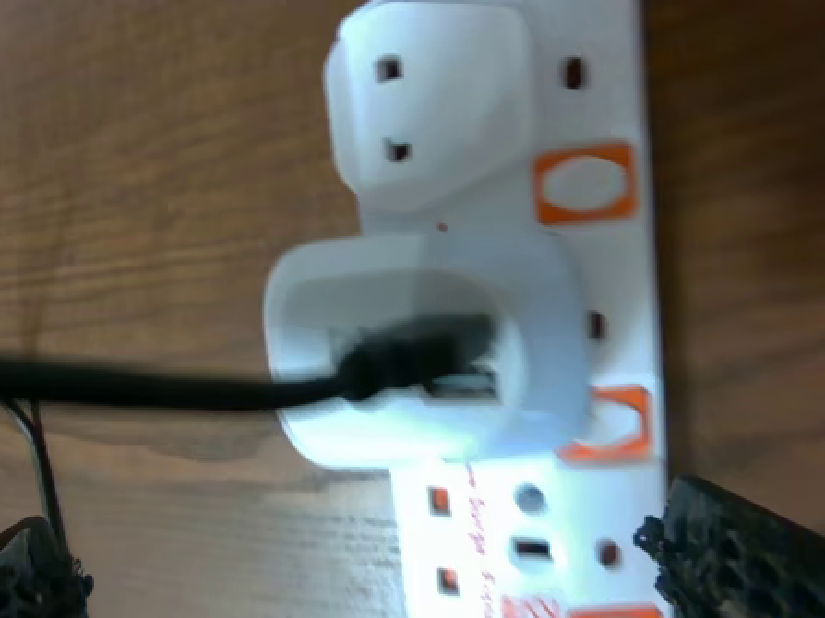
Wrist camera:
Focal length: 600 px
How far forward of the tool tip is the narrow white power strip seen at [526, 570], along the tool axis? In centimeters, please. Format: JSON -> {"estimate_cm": 3.9}
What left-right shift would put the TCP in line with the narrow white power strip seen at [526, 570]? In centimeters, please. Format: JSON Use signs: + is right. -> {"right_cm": 4.7}
